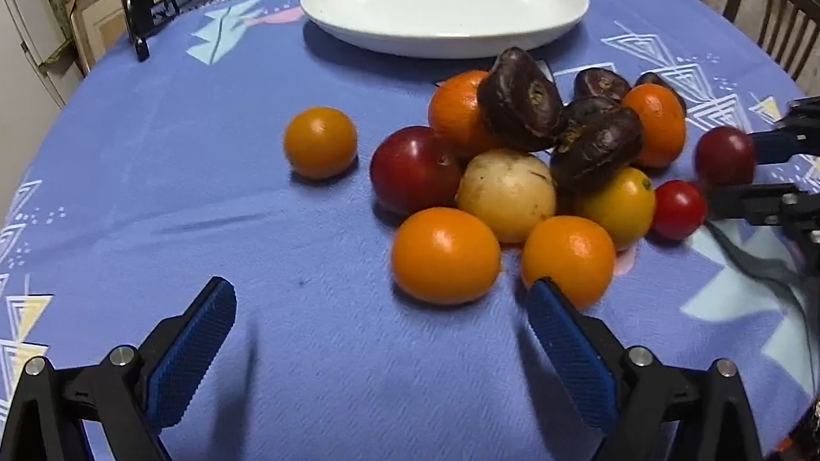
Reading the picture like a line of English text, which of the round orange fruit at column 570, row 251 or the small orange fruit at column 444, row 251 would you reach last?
The round orange fruit
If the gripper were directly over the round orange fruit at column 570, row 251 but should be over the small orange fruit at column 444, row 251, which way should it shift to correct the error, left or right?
Left
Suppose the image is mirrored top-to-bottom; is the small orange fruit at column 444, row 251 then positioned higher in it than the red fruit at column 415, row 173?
Yes
